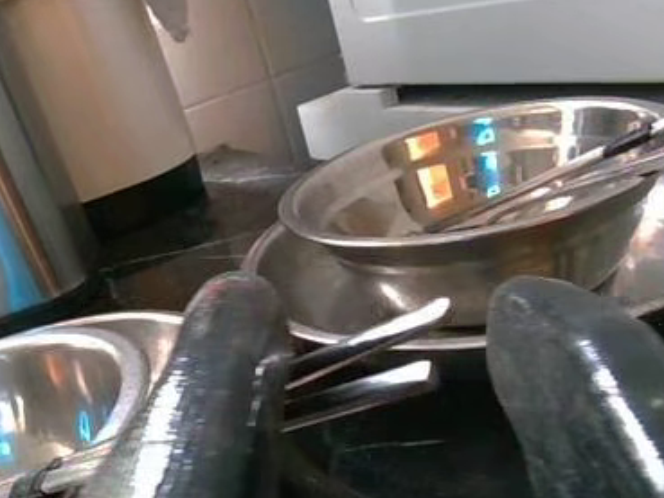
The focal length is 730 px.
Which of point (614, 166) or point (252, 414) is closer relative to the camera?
point (252, 414)

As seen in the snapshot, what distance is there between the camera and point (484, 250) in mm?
223

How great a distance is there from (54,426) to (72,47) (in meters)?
0.33

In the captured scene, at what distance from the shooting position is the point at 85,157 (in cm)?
49.2

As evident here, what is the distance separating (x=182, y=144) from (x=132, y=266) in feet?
0.46

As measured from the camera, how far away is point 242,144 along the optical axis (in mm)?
730

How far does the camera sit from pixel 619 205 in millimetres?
226

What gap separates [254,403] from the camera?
6.8 centimetres

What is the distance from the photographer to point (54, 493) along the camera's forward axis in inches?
6.27

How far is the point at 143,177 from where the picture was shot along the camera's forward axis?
1.700ft

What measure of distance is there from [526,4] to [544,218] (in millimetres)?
226

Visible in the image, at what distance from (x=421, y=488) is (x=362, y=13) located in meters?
0.41

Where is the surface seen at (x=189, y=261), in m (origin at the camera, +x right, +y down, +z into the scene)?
(-0.084, 0.007, 0.422)

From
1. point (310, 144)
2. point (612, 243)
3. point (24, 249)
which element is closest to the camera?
point (612, 243)

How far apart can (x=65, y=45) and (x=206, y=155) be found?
0.23 m

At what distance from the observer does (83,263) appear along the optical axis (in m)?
0.41

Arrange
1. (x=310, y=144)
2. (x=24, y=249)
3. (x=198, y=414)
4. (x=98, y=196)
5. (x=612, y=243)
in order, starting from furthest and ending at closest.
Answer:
(x=310, y=144)
(x=98, y=196)
(x=24, y=249)
(x=612, y=243)
(x=198, y=414)

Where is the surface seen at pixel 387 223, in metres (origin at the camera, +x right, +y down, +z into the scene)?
(0.022, -0.011, 0.295)

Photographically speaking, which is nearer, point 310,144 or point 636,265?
point 636,265

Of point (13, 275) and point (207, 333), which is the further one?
point (13, 275)

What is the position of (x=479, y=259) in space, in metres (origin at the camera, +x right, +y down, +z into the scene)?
(0.046, 0.003, 0.227)

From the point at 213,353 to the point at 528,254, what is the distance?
0.552 ft

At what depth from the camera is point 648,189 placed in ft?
0.75
